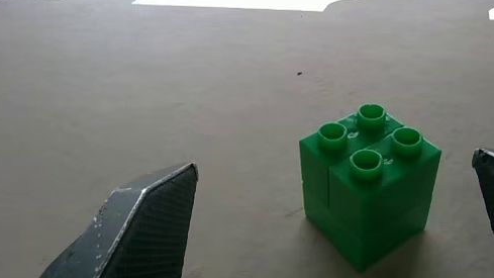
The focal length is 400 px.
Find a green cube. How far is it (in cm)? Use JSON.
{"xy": [369, 169], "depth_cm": 11.9}
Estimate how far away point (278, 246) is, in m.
0.137
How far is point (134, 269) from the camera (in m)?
0.067
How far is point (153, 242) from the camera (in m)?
0.074
